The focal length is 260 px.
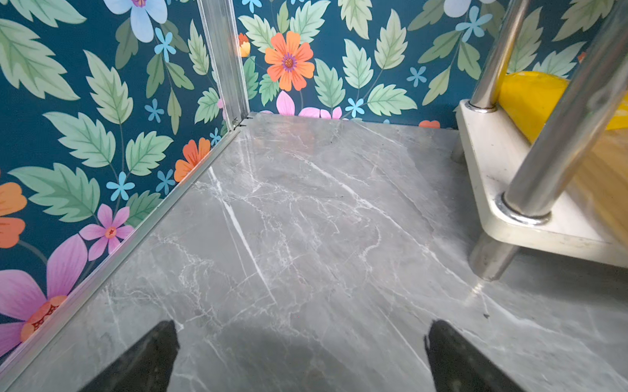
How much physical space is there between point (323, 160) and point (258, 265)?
0.543 ft

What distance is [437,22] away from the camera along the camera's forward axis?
35.6 cm

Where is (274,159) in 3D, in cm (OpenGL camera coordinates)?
(-5.5, 4.6, -34.5)

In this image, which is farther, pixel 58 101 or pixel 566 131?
pixel 58 101

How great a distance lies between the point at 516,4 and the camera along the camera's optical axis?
0.752ft

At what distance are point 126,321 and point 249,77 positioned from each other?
1.321ft

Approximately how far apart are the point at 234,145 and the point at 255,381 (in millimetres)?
289

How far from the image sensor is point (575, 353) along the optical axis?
6.94 inches

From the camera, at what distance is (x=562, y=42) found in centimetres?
34.2

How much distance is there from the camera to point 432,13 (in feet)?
1.152

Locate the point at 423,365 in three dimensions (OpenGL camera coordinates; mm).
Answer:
(70, -102, -171)

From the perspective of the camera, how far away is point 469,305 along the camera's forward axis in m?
0.199

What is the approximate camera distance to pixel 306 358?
0.572 feet

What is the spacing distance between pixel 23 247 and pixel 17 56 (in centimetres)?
15.2

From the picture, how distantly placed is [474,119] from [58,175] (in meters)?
0.418

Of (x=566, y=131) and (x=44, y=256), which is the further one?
(x=44, y=256)

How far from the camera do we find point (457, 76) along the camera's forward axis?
1.273 feet

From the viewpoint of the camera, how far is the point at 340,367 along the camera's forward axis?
17.0 cm

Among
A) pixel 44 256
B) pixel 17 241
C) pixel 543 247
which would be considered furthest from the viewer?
pixel 44 256

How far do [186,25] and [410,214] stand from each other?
392 millimetres

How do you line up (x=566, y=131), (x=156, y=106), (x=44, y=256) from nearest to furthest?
1. (x=566, y=131)
2. (x=44, y=256)
3. (x=156, y=106)

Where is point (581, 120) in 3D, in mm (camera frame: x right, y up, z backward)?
(131, 35, -132)

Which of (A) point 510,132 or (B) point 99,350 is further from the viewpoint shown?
(A) point 510,132
